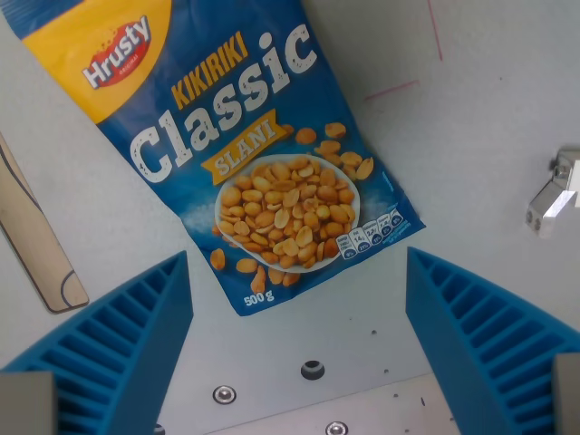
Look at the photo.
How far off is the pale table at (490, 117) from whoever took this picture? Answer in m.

around 0.302 metres

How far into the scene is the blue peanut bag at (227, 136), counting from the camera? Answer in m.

around 0.278 metres

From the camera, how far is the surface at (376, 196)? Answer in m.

around 0.300 metres

